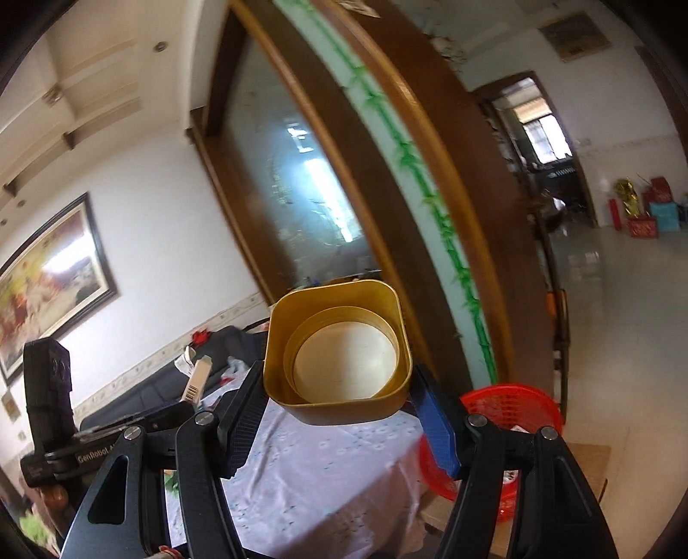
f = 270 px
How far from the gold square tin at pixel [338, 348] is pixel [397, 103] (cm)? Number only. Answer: 43.4
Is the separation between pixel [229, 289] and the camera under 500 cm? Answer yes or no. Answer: yes
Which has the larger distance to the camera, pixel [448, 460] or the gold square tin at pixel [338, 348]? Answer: gold square tin at pixel [338, 348]
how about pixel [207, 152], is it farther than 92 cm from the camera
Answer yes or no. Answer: yes
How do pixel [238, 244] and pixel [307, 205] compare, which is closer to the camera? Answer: pixel [307, 205]
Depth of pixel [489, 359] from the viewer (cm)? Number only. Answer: 66.3
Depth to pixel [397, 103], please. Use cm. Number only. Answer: 35.5
